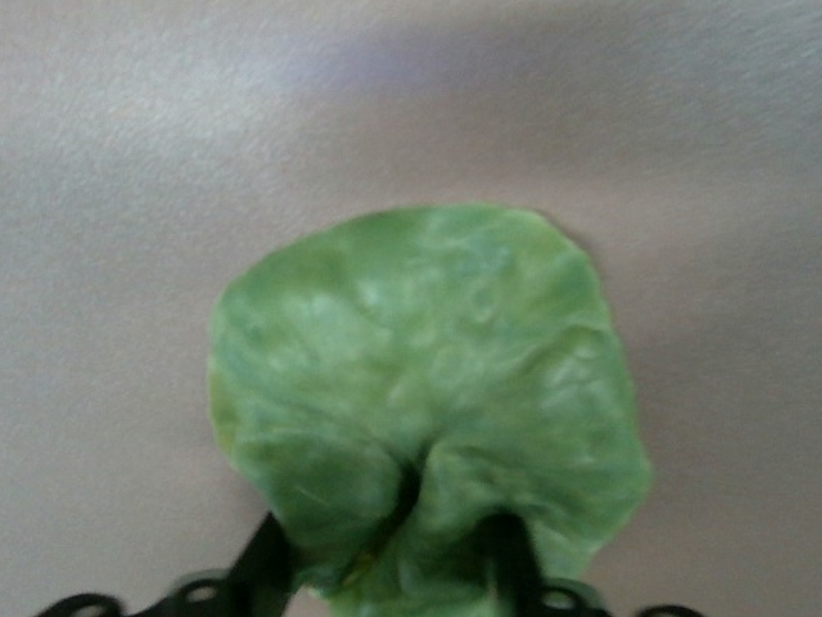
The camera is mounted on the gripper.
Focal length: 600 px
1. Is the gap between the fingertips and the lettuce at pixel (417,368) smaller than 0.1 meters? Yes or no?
yes
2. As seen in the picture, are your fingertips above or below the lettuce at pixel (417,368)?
below
